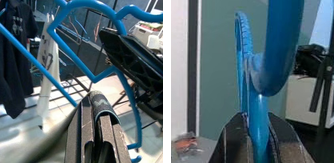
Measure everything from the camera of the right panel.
the spot at x=244, y=162 depth from viewpoint = 7.7 centimeters
range to the blue bar at x=260, y=156 = 8.3 centimeters
camera-to-spot at x=185, y=3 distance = 143.9 centimeters
farther from camera (the spot at x=194, y=147 vs the spot at x=233, y=160) = the spot at x=194, y=147
camera range to the spot at x=256, y=100 = 8.7 centimeters
